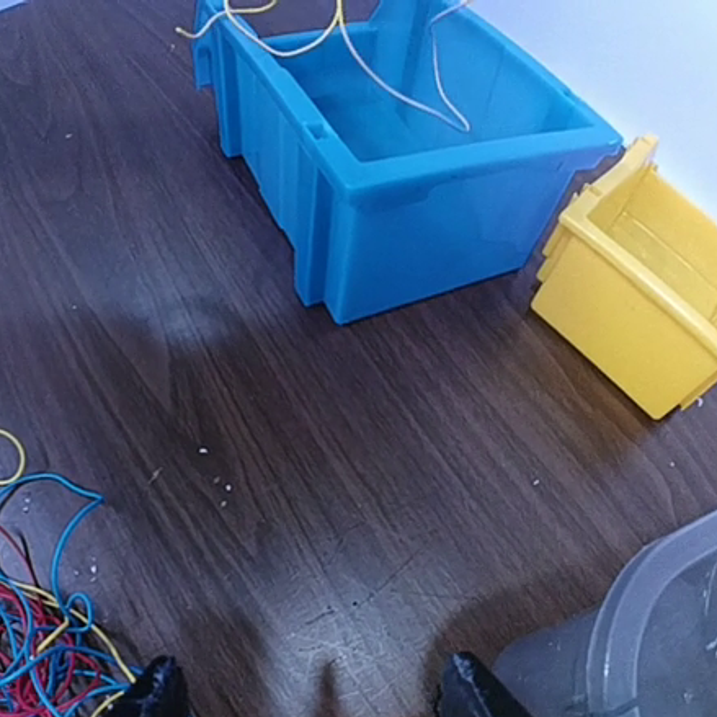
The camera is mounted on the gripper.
1. If you covered the half of the photo that does show the part of the grey container @ (683, 681), which half would stay visible, right or left?
left
2. If a pan meant to centre the grey container @ (683, 681) went the wrong way, which edge of the view would the grey container @ (683, 681) drift toward, left or right?
right
